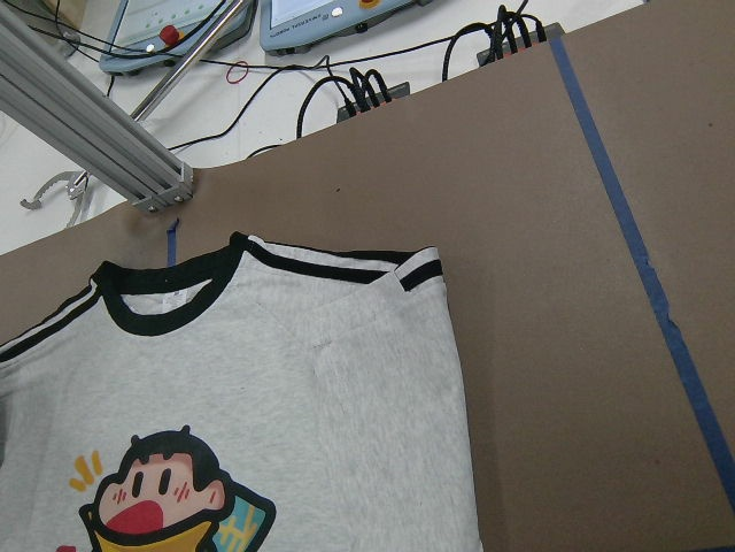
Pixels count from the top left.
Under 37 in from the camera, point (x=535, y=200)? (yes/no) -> Yes
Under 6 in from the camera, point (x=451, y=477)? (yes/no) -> No
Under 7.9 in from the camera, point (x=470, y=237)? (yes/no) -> No
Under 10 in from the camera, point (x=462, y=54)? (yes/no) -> No
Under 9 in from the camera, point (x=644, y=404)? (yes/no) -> No
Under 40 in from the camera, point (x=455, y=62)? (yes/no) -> Yes
